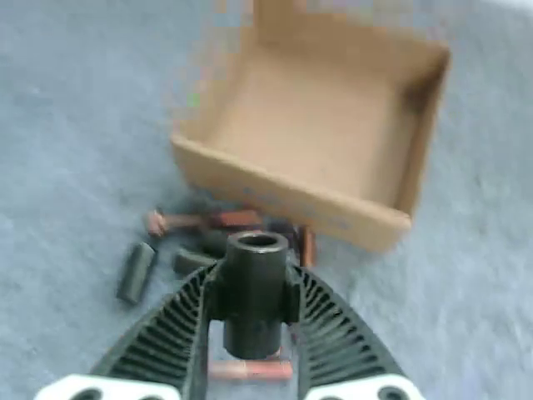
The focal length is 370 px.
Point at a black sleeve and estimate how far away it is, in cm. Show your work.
Position in the image: (255, 292)
Edges: (251, 359), (255, 231)
Size in the image = √((255 - 251)² + (359 - 231)²) = 128 px
Actual size ≈ 3.8 cm
Distance from the camera = focal length · actual size / size in the image = 370 · 3.8 / 128 = 11.0 cm
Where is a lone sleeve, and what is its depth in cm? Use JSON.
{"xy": [136, 270], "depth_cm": 23.0}
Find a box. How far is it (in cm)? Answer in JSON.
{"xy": [292, 195], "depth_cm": 23.1}
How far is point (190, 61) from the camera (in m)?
0.317
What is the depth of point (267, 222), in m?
0.260
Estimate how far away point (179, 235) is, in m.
0.254
